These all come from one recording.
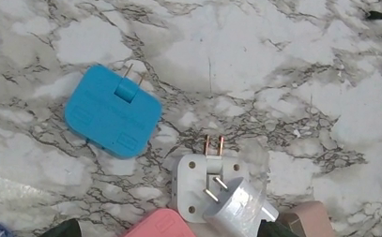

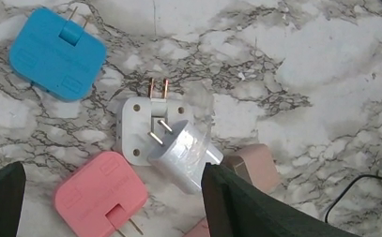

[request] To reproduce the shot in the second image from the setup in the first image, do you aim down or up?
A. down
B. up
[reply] A. down
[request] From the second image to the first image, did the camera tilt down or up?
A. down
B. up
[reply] B. up
